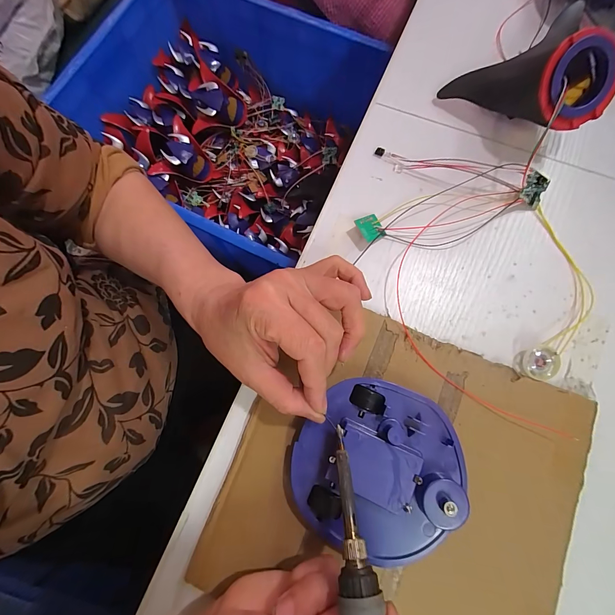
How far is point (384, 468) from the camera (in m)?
0.185
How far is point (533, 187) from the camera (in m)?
0.250
